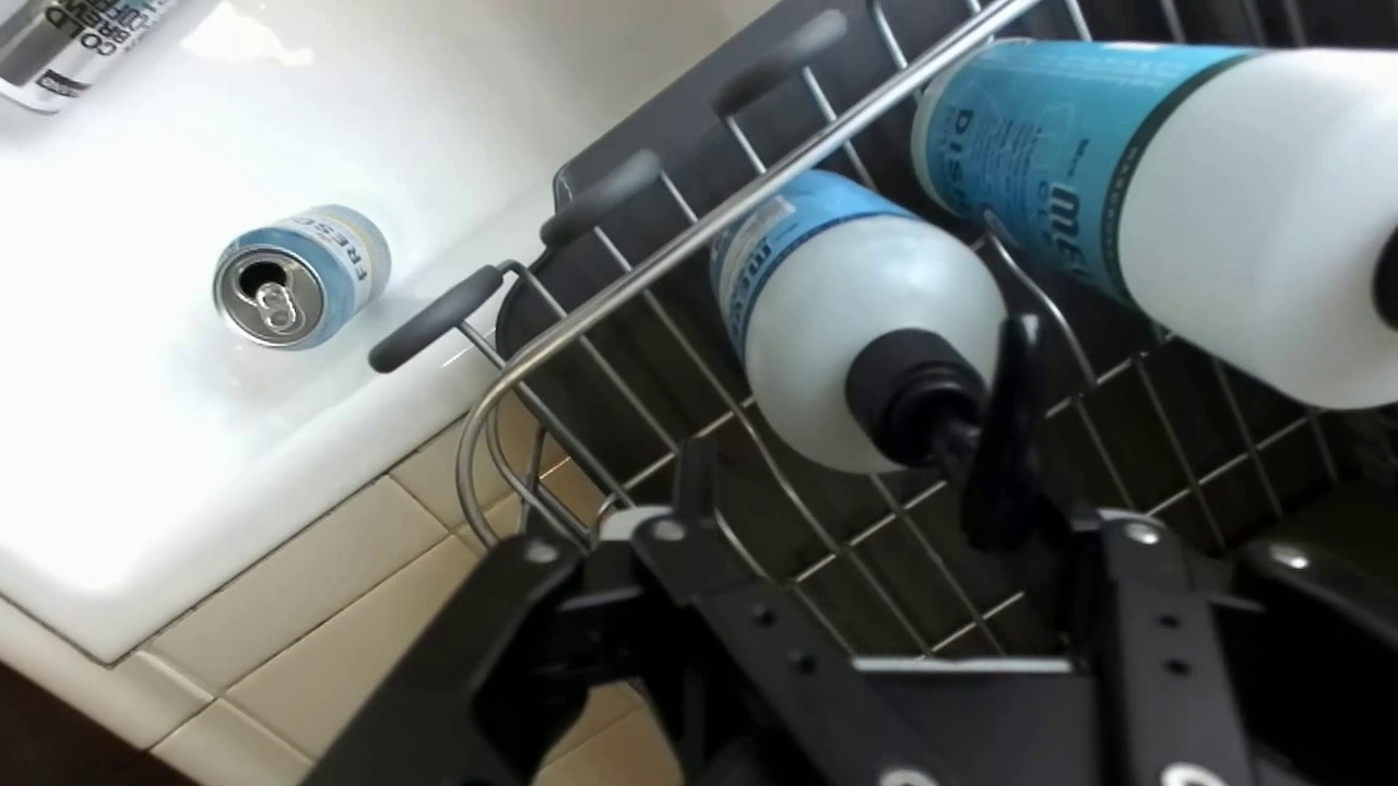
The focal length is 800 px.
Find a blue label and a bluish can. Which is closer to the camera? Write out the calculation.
Blue label: pixel (820, 203), depth ≈ 22.2 cm
Bluish can: pixel (300, 274), depth ≈ 40.8 cm
Compare the depths: 22.2 < 40.8
Closer: blue label
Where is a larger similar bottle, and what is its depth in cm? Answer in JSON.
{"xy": [1223, 207], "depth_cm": 15.6}
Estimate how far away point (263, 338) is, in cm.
41.6
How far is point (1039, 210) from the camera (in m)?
0.21
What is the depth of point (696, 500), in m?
0.14
